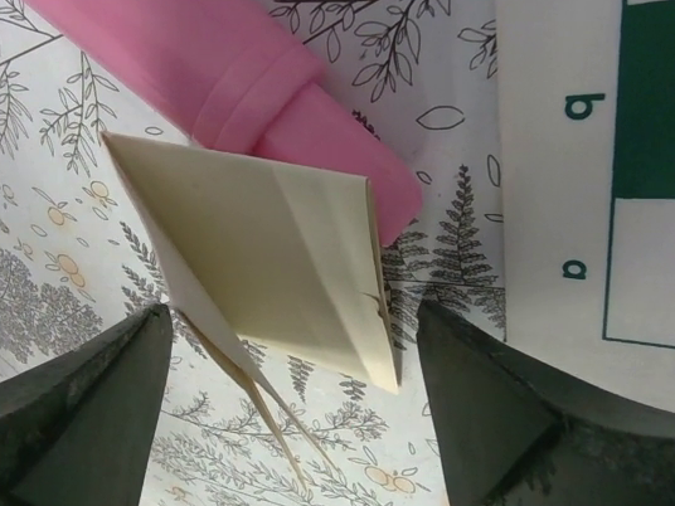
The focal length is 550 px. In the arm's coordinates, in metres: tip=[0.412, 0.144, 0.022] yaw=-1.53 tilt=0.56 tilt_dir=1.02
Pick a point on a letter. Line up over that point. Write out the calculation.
Letter: at (286, 257)
Spot straight below the gripper: (293, 316)
Gap right in the picture ≈ 0.004 m
Gap up in the picture ≈ 0.026 m
Picture right, in the arm's axes = (cos(yaw), sin(yaw)) = (cos(-1.53), sin(-1.53)) = (0.041, -0.999)
Picture up, in the arm's axes = (-sin(yaw), cos(yaw)) = (0.999, 0.041)
Move = gap right · picture right + gap up · picture up = 0.004 · (0.041, -0.999) + 0.026 · (0.999, 0.041) = (0.026, -0.003) m
New position = tip + move = (0.412, 0.144) + (0.026, -0.003) = (0.438, 0.141) m
Length of the move = √(0.026² + (-0.003)²) = 0.026 m
Lined up before the move (within 0.02 m)? 0.026 ≥ 0.02, so no
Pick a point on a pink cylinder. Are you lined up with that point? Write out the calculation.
Pink cylinder: at (185, 29)
Spot straight below the gripper: (293, 316)
Gap right in the picture ≈ -0.017 m
Gap up in the picture ≈ 0.076 m
Picture right, in the arm's axes = (cos(yaw), sin(yaw)) = (cos(-1.53), sin(-1.53)) = (0.041, -0.999)
Picture up, in the arm's axes = (-sin(yaw), cos(yaw)) = (0.999, 0.041)
Move = gap right · picture right + gap up · picture up = -0.017 · (0.041, -0.999) + 0.076 · (0.999, 0.041) = (0.075, 0.020) m
New position = tip + move = (0.412, 0.144) + (0.075, 0.020) = (0.487, 0.164) m
Length of the move = √(0.075² + 0.020²) = 0.078 m
Lined up (within 0.02 m)? 0.078 ≥ 0.02, so no
